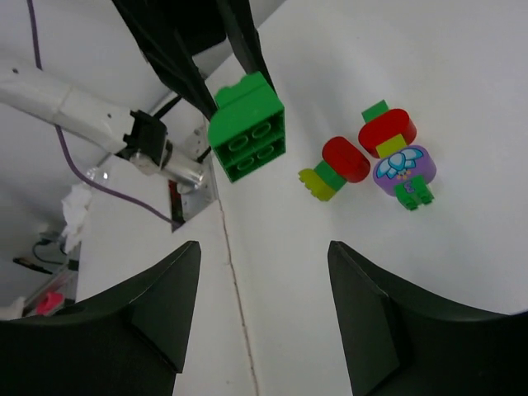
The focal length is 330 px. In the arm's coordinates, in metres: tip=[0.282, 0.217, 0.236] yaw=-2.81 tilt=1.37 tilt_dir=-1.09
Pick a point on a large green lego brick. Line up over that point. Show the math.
Large green lego brick: pixel (246, 128)
Going straight down, the gripper lands at: (412, 309)
Gap right in the image: about -0.008 m
Gap up in the image: about 0.071 m
Image right, in the arm's axes = (cos(yaw), sin(yaw)) = (cos(-2.81), sin(-2.81)) = (-0.946, -0.326)
Image up, in the arm's axes = (-sin(yaw), cos(yaw)) = (0.326, -0.946)
Move = gap right * image right + gap up * image up = -0.008 * (-0.946, -0.326) + 0.071 * (0.326, -0.946) = (0.031, -0.065) m
New position = tip + move = (0.282, 0.217) + (0.031, -0.065) = (0.313, 0.152) m
Length of the move = sqrt(0.031^2 + (-0.065)^2) = 0.072 m
Lined up to begin with (within 0.02 m)? 0.072 >= 0.02, so no
